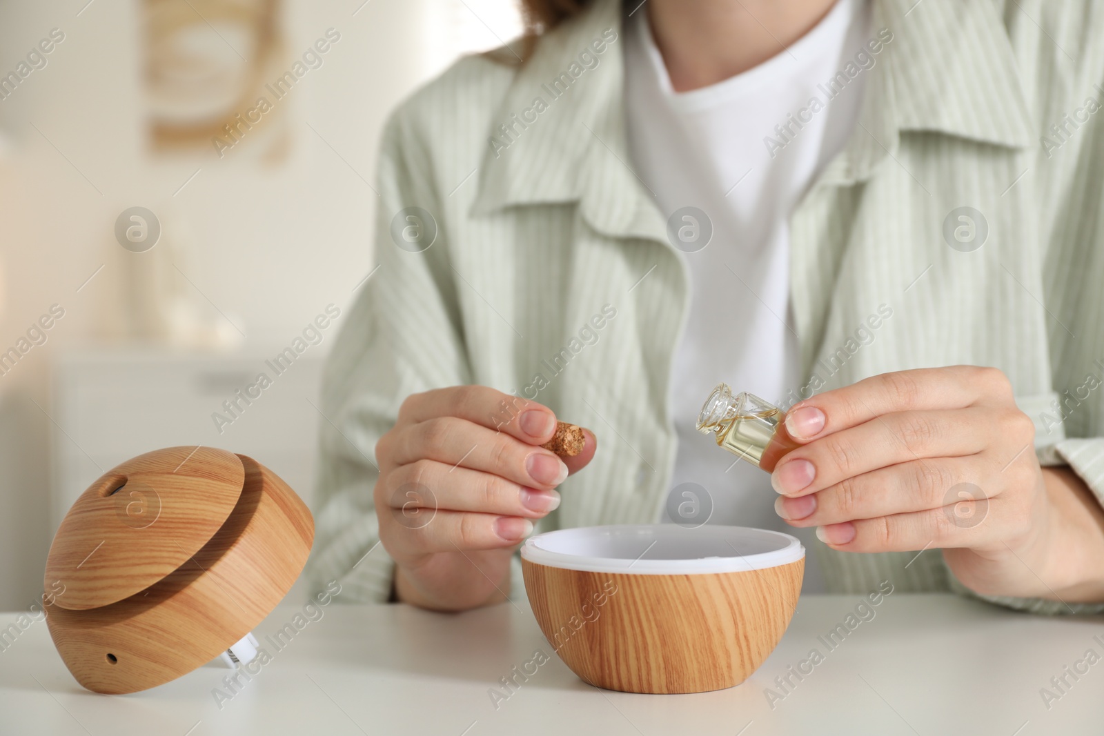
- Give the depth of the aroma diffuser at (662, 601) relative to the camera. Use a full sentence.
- Along the camera's viewing axis, the aroma diffuser at (662, 601) is 45.8 centimetres out.
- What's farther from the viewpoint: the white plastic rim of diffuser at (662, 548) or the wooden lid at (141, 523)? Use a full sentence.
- From the camera's viewpoint, the farther of the white plastic rim of diffuser at (662, 548) and the wooden lid at (141, 523) is the white plastic rim of diffuser.
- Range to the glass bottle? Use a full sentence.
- The picture puts the glass bottle at a depth of 50.5 centimetres.
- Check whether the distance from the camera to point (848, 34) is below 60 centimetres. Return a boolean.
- false
